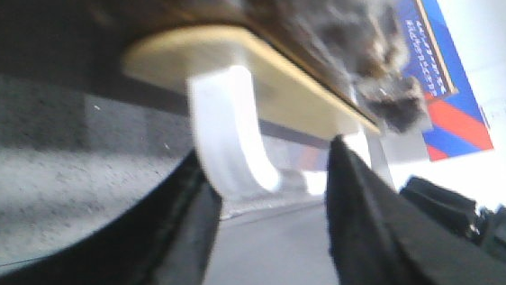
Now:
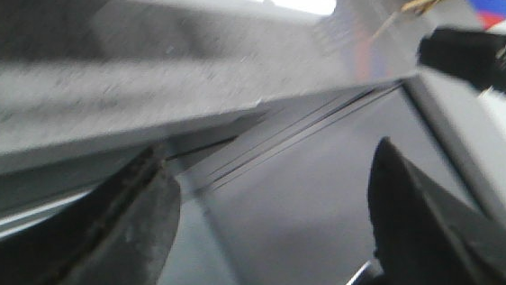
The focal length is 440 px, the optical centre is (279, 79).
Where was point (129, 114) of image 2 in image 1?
hidden
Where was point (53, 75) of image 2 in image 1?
[53, 168]
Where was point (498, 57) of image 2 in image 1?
[472, 233]
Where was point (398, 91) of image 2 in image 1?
hidden
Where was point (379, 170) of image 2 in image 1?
on the gripper
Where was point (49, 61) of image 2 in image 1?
[53, 151]
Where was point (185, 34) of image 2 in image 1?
[184, 130]
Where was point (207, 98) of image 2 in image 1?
hidden
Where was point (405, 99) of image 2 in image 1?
hidden
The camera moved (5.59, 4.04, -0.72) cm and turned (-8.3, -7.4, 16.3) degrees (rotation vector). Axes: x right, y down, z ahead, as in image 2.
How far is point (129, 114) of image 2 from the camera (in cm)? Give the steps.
In image 1: hidden, so can't triangulate
Depth by eye ~ 28.3 cm
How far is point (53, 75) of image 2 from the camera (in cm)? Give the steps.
In image 1: (53, 168)
Lens distortion: small
With the camera's turn undone = (53, 168) rotated by (8.3, 7.4, -16.3) degrees = (147, 148)
Disparity in x = 147 - 53 = 94 px
Pixels from centre = 147 - 279 = -132 px
Depth = (focal length * move right - pixels from centre * move ahead) / disparity = (440 * 5.59 - (-132) * (-0.72)) / 94 = (2459.6 - 95.04) / 94 = 2364.56 / 94 = 25.2 cm
